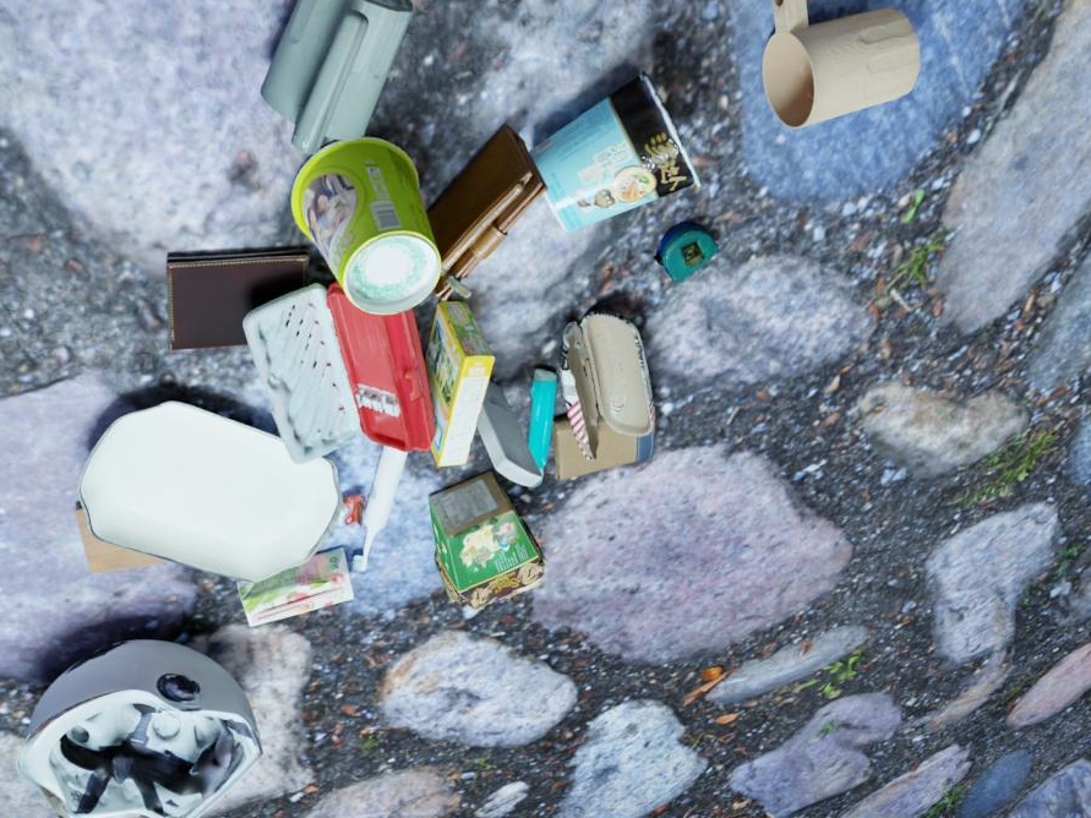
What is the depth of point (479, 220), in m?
0.918
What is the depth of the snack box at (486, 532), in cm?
124.6
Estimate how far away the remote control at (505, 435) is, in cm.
110.6
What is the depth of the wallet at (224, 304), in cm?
98.3
